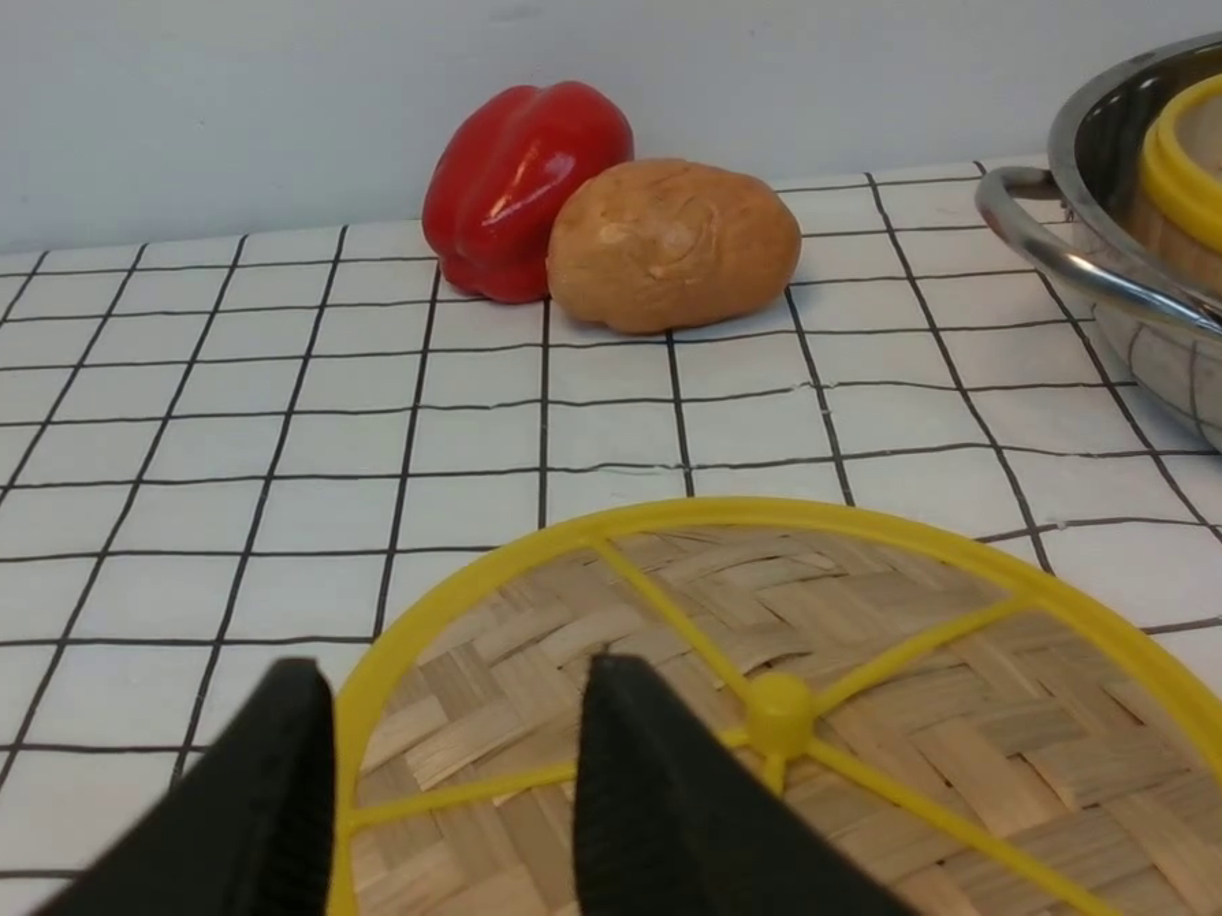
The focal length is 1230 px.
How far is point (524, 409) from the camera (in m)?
0.421
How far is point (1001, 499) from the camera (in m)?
0.356
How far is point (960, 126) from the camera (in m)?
0.529
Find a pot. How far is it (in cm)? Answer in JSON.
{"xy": [1204, 350], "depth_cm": 32.1}
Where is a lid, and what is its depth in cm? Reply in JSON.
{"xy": [986, 736], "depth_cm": 26.9}
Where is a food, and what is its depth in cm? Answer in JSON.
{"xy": [675, 234], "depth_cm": 41.6}
